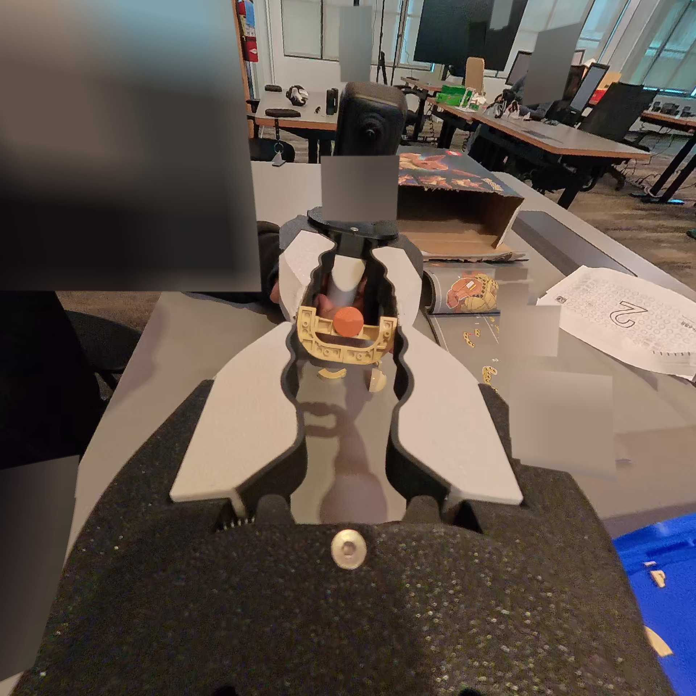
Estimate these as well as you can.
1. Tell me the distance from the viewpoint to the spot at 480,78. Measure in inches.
Around 108.9 inches.
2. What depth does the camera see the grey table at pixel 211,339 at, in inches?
The camera is 11.8 inches from the grey table at pixel 211,339.
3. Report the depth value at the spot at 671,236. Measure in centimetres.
Close to 281.9 centimetres.
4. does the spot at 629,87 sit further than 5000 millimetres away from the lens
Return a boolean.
False
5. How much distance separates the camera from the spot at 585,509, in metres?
Approximately 0.060 metres.
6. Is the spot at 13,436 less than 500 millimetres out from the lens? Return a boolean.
True
